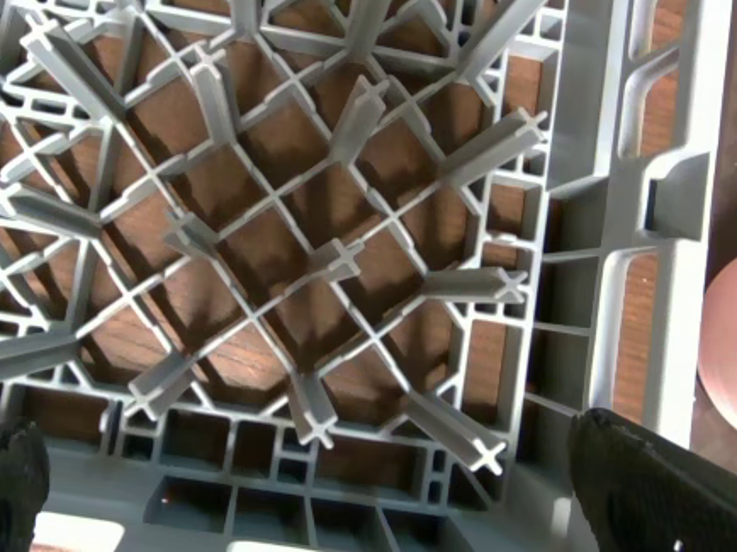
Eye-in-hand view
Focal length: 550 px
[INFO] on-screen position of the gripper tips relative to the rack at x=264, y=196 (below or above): below
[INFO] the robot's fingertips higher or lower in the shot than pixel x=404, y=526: higher
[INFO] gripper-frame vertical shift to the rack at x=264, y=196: 2cm down
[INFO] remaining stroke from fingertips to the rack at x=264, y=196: 18cm
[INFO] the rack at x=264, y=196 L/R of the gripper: left
